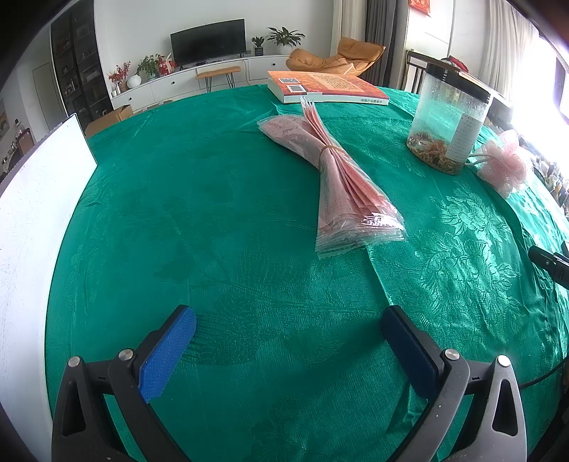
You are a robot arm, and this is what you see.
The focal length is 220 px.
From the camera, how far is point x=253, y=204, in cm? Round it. Approx. 16cm.
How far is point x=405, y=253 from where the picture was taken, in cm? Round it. Approx. 14cm.
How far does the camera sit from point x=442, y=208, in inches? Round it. Approx. 6in.
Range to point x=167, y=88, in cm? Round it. Approx. 182cm.
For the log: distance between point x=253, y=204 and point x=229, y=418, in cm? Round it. Approx. 14cm.
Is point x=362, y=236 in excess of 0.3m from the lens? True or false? False.
